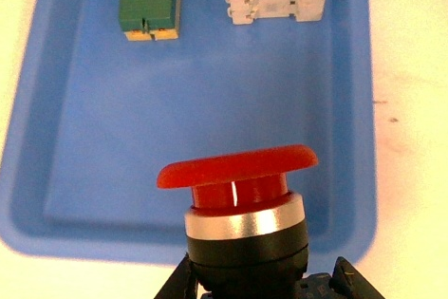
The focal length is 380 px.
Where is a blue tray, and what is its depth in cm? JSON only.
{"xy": [110, 108], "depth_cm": 29.8}
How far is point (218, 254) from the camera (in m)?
0.080
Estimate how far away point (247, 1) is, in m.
0.279
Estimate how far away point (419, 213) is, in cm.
26.0
